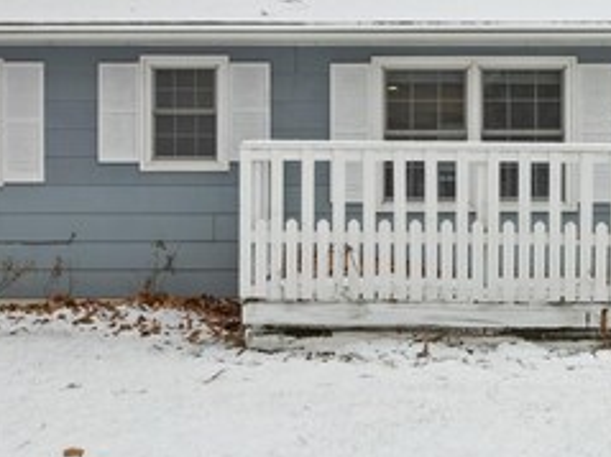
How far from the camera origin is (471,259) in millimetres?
7928

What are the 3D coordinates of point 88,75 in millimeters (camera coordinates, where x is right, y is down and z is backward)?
(-2061, -1478, -9870)

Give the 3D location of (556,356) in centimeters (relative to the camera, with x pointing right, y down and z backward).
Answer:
(181, 92, -724)

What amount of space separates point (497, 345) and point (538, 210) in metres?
2.11

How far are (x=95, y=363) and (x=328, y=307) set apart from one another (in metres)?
1.73

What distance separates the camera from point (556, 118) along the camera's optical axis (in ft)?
31.6

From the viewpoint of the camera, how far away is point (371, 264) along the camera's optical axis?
7688 millimetres

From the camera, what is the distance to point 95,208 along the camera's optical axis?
9935 mm

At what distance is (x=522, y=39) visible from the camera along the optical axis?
9224 mm

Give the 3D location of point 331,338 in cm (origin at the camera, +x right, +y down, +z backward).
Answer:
(21, 84, -784)

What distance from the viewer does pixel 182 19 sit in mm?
9586

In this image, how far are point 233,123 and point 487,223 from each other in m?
3.03

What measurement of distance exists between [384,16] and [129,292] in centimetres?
360

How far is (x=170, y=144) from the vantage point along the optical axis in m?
9.93

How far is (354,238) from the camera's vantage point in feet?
25.5

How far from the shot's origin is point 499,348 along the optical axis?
7512 mm
